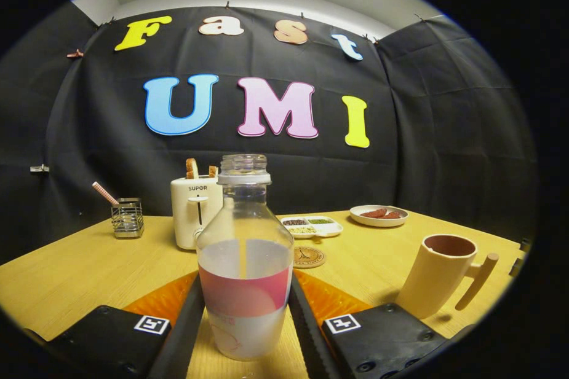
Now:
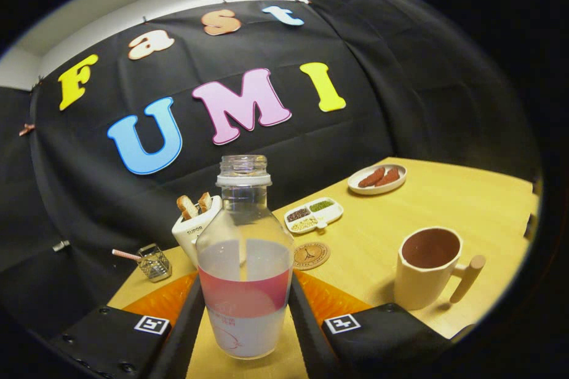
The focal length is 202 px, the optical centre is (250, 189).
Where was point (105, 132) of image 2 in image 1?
[143, 83]
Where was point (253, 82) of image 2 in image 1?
[296, 93]
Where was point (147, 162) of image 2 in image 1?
[167, 123]
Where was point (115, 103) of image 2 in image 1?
[166, 62]
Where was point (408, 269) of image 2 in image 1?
[432, 258]
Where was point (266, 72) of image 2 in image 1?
[311, 89]
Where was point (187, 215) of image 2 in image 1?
[191, 176]
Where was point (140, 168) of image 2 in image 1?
[158, 126]
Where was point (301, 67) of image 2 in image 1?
[344, 97]
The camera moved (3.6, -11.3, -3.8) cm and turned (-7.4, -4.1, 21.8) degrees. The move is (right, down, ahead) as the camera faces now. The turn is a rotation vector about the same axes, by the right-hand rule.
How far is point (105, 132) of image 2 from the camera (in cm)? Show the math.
Same point in image 1: (143, 83)
Lens distortion: too large to triangulate
Estimated depth ≈ 63.8 cm
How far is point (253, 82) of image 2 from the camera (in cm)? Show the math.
Same point in image 1: (296, 93)
Lens distortion: too large to triangulate
Estimated depth ≈ 73.9 cm
